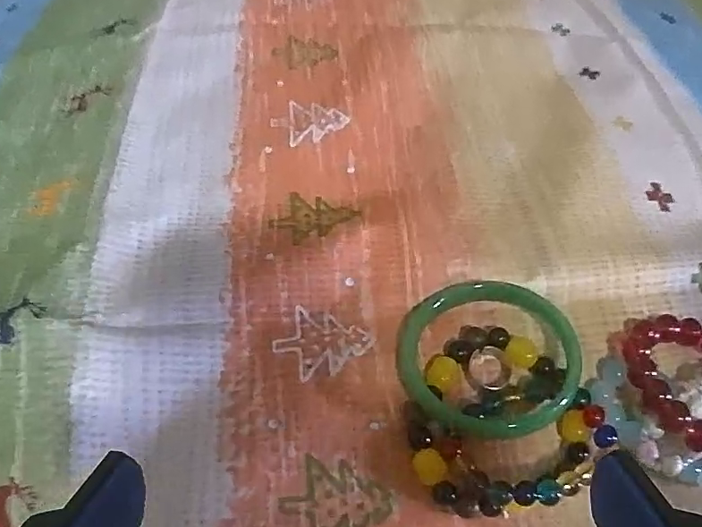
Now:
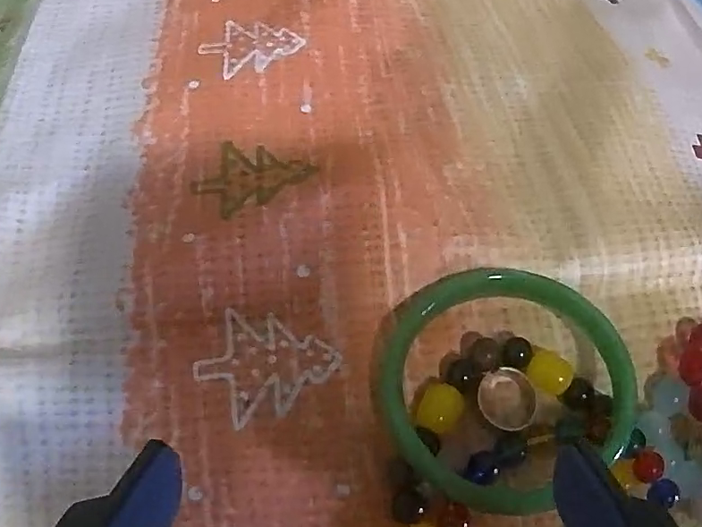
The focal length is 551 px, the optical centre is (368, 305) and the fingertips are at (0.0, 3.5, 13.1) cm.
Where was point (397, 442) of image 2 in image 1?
[415, 395]
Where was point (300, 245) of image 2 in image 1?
[347, 265]
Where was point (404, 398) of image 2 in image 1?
[418, 367]
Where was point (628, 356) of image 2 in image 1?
[578, 342]
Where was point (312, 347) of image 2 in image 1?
[354, 332]
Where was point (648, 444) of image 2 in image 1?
[594, 401]
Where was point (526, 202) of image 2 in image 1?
[507, 236]
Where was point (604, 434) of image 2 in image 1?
[559, 392]
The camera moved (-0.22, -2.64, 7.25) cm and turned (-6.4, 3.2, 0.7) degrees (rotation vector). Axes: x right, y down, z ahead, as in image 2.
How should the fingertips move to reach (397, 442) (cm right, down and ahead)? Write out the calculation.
Same point in image 1: (415, 395)
Lens distortion: small
With the camera's turn undone = (415, 395) rotated by (6.4, -3.2, -0.7) degrees = (384, 332)
Disparity in y = 332 - 442 = -110 px
Pixels from centre = 332 - 305 = 27 px
Depth = (focal length · move down - pixels from centre · move ahead) / disparity = (551 · (-2.64) - 27 · 7.25) / (-110) = (-1454.64 - 195.75) / (-110) = -1650.39 / (-110) = 15.0 cm
Right of the camera = (x - centre x) · depth / focal length = (397 - 368) · 15.0 / 551 = 0.8 cm
Down from the camera = (y - centre y) · depth / focal length = (442 - 305) · 15.0 / 551 = 3.7 cm
From the fingertips = (right, down, depth) - fingertips = (0.8, 3.7, 15.0) - (0.0, 3.5, 13.1) = (0.8, 0.2, 1.9) cm
If I closed now, would that point be between the fingertips? no
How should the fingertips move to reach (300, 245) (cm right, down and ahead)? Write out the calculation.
Same point in image 1: (347, 265)
Lens distortion: small
With the camera's turn undone = (347, 265) rotated by (6.4, -3.2, -0.7) degrees = (315, 203)
Disparity in y = 203 - 245 = -42 px
Pixels from centre = 203 - 305 = -102 px
Depth = (focal length · move down - pixels from centre · move ahead) / disparity = (551 · (-2.64) - (-102) · 7.25) / (-42) = (-1454.64 - (-739.5)) / (-42) = -715.14 / (-42) = 17.0 cm
Right of the camera = (x - centre x) · depth / focal length = (300 - 368) · 17.0 / 551 = -2.1 cm
Down from the camera = (y - centre y) · depth / focal length = (245 - 305) · 17.0 / 551 = -1.9 cm
From the fingertips = (right, down, depth) - fingertips = (-2.1, -1.9, 17.0) - (0.0, 3.5, 13.1) = (-2.1, -5.4, 3.9) cm
If I closed now, would that point be between the fingertips? no
